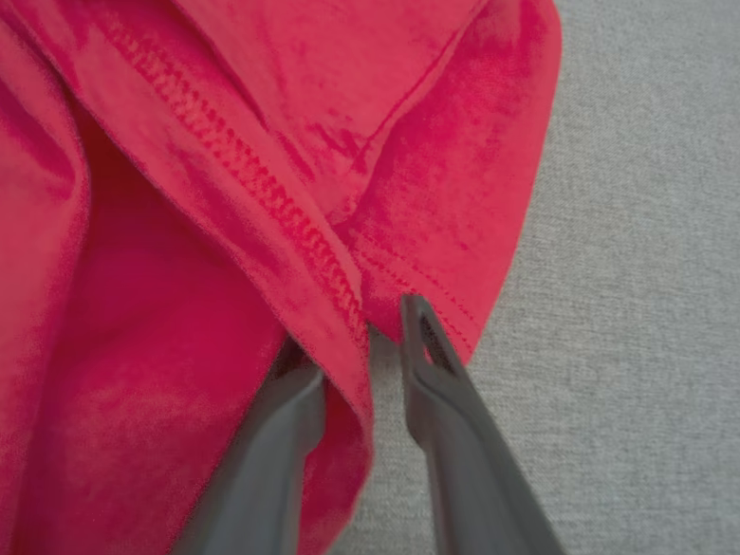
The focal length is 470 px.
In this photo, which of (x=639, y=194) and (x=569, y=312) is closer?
(x=569, y=312)

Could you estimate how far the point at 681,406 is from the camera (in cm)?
15.6

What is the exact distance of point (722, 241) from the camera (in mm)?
187

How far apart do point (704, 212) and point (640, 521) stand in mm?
121

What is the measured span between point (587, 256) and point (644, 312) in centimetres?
2.7

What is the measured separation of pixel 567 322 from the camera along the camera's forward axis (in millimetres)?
154

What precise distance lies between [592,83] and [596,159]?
0.040m

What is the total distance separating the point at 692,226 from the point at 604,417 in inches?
3.53

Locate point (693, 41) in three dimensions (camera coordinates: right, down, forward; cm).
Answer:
(15.9, -11.6, 23.1)

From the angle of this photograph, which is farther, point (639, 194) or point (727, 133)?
point (727, 133)

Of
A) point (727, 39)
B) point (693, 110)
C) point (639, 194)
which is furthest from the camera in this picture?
point (727, 39)

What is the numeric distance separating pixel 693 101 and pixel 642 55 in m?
0.031

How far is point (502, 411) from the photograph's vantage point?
138mm

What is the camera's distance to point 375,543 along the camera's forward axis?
4.68 inches

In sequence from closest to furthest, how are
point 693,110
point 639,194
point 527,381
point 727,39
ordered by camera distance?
1. point 527,381
2. point 639,194
3. point 693,110
4. point 727,39

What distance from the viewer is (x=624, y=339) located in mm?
158

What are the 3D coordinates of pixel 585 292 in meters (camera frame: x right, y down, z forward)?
(0.072, 0.005, 0.159)

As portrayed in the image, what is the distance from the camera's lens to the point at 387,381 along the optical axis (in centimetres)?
12.4

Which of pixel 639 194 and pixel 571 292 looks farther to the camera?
pixel 639 194

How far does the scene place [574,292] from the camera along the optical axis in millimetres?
158

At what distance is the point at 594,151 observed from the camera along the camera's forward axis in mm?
183

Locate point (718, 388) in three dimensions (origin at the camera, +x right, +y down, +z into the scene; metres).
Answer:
(0.118, 0.038, 0.163)

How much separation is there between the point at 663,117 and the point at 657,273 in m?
0.077
